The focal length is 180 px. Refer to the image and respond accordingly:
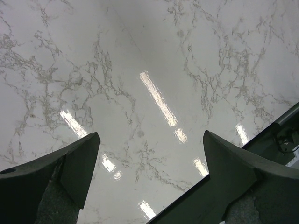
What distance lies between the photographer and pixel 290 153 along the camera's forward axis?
0.454 m

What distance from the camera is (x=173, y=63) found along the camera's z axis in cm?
33.2

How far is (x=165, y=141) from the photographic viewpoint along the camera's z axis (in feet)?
1.163

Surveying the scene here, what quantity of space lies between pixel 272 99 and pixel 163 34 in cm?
29.2

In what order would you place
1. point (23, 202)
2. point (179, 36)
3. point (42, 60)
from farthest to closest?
1. point (179, 36)
2. point (42, 60)
3. point (23, 202)

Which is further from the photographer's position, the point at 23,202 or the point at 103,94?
the point at 103,94

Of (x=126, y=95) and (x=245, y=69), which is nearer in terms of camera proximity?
(x=126, y=95)

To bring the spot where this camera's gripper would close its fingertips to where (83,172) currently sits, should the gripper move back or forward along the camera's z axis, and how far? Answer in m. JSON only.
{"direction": "back", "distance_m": 0.035}

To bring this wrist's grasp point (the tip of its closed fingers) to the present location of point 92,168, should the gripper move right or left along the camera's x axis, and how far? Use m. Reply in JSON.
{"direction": "left", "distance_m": 0.042}

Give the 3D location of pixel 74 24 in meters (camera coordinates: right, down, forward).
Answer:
(-0.119, -0.135, 0.277)

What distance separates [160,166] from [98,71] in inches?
8.35

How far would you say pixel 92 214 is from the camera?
1.109 feet

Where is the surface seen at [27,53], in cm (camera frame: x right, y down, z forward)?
(-18.4, -8.7, 26.6)

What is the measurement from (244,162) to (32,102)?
0.302m

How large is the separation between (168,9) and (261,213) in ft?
1.071

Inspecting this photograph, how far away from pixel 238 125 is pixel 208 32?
0.673ft

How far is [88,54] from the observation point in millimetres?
290

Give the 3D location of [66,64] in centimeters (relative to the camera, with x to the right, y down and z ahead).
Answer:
(-13.4, -7.6, 28.3)

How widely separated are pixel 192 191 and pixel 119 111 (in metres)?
0.236

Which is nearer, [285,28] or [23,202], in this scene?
[23,202]

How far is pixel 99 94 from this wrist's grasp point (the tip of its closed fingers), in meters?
0.185

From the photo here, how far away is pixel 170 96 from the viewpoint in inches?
13.44

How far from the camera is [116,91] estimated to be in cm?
31.2

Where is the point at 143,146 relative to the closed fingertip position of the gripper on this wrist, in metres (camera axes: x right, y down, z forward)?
(-0.015, 0.045, 0.194)

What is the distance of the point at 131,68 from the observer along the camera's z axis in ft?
1.025

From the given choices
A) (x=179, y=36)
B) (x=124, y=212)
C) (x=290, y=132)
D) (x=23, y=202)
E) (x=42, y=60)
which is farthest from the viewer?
(x=290, y=132)

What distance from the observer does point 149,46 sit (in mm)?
315
